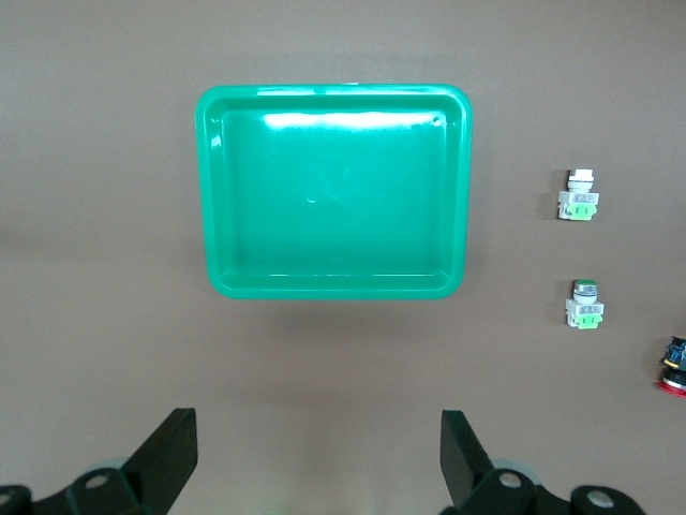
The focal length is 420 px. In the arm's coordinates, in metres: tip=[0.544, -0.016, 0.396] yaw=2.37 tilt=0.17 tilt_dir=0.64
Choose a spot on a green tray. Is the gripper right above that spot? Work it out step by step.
Green tray: pixel (331, 91)
Where the gripper would land: (346, 232)
Error right in the image ≈ -0.013 m
Error up in the image ≈ 0.173 m
Image right, in the arm's axes = (cos(yaw), sin(yaw)) = (cos(2.37), sin(2.37)) = (-0.717, 0.697)
Image up, in the arm's axes = (-sin(yaw), cos(yaw)) = (-0.697, -0.717)
Move = error right × image right + error up × image up = -0.013 × (-0.717, 0.697) + 0.173 × (-0.697, -0.717) = (-0.111, -0.133) m
Goal = tip + move = (0.544, -0.016) + (-0.111, -0.133) = (0.433, -0.149) m
Length of the move = √((-0.111)² + (-0.133)²) = 0.173 m
Lined up (within 0.02 m)? 0.173 ≥ 0.02, so no
